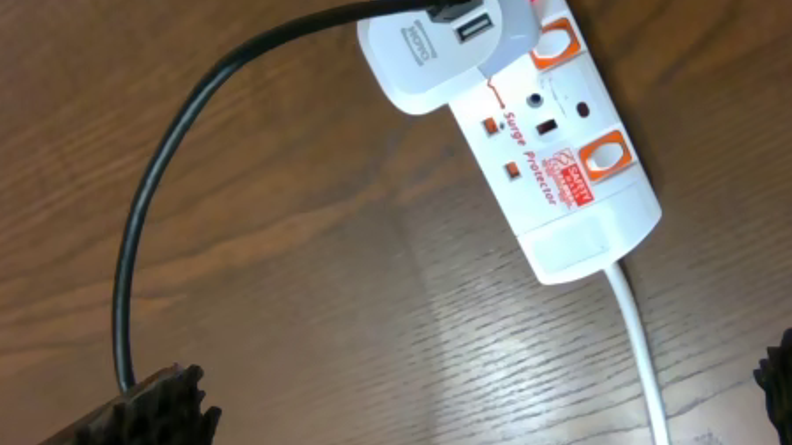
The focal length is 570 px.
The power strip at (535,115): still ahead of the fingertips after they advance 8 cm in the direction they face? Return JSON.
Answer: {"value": true}
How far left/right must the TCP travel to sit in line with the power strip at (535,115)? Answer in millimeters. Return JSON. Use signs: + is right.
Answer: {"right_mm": 31}
